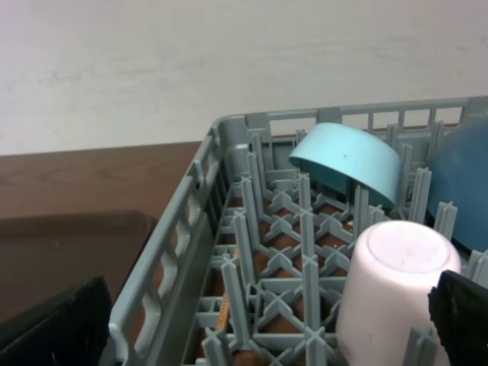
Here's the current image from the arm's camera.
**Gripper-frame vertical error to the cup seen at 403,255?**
Down 4.3 centimeters.

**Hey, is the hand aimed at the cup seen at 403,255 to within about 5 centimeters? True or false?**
False.

